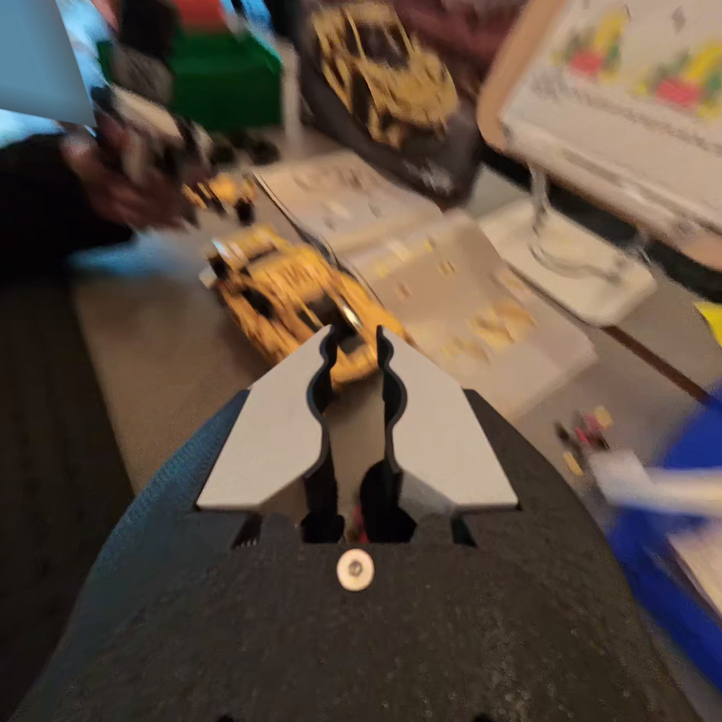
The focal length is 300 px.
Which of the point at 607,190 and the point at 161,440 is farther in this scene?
the point at 607,190

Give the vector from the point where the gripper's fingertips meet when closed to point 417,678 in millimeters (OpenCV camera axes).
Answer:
(8, 56, -113)

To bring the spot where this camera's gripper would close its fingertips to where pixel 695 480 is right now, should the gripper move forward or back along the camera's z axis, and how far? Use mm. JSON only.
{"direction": "forward", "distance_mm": 20}

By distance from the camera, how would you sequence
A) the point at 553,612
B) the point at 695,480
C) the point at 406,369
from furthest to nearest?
the point at 695,480 > the point at 406,369 > the point at 553,612

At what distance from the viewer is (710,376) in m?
0.341

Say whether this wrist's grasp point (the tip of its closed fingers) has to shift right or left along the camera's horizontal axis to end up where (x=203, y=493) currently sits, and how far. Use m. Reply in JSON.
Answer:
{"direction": "left", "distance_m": 0.033}

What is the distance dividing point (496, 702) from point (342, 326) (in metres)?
0.260

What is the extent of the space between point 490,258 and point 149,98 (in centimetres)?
41.1

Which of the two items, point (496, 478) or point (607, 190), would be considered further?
point (607, 190)

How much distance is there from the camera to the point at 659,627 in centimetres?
21.6

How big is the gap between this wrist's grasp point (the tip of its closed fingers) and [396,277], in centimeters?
22.9

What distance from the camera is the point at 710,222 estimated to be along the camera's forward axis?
0.818ft

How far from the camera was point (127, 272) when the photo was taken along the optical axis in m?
0.364

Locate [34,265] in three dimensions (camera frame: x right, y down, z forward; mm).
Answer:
(-349, -102, 324)

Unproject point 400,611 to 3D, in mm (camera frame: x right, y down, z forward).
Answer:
(6, 37, 45)

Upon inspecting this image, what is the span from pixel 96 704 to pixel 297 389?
2.66 inches

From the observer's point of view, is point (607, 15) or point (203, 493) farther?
point (607, 15)

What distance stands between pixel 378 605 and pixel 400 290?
0.337 metres

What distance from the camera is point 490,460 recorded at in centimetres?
7.2

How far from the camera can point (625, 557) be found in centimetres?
19.4

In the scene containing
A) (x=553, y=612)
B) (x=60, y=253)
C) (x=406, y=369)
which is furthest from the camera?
(x=60, y=253)

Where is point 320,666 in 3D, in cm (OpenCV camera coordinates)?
(-0.5, 4.0, 4.0)

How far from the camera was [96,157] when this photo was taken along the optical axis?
0.271 m

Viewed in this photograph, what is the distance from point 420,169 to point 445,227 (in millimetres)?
170

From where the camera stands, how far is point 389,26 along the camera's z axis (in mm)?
413

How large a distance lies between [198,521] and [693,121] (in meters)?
0.423

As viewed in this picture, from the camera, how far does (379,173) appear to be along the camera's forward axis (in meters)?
0.534
